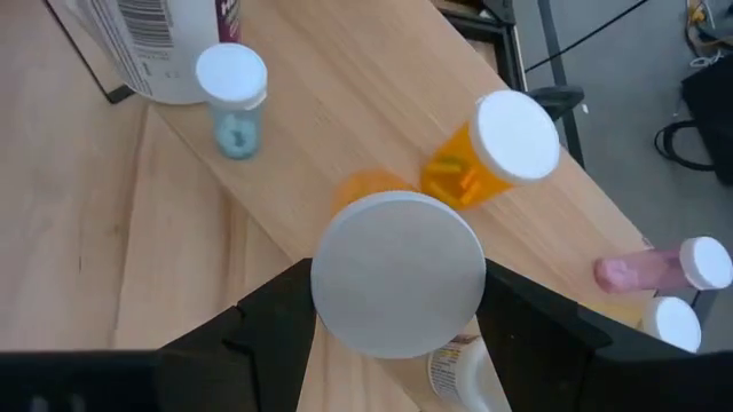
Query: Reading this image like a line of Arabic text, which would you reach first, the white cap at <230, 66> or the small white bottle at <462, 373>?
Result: the small white bottle
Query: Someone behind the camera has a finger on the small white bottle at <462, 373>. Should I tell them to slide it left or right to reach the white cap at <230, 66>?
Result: left
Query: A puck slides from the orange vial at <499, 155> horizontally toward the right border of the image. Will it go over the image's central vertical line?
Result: no
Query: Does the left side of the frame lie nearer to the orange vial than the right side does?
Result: no
